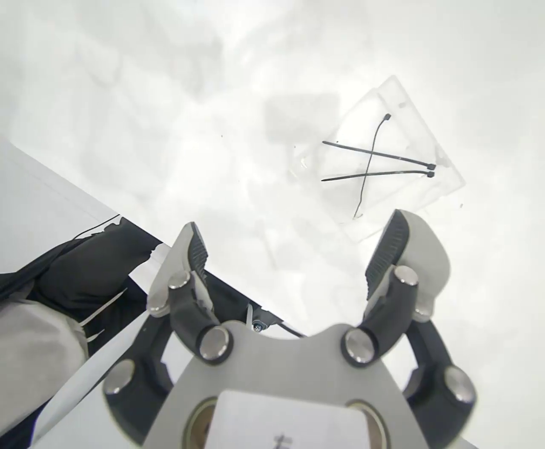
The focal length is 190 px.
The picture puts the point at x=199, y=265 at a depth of 101 millimeters.
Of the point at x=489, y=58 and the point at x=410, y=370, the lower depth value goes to the point at x=489, y=58.
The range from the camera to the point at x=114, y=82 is 193 millimeters.
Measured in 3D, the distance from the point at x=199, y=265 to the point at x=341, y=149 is 151 millimeters.
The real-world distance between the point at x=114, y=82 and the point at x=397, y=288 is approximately 297 millimeters.
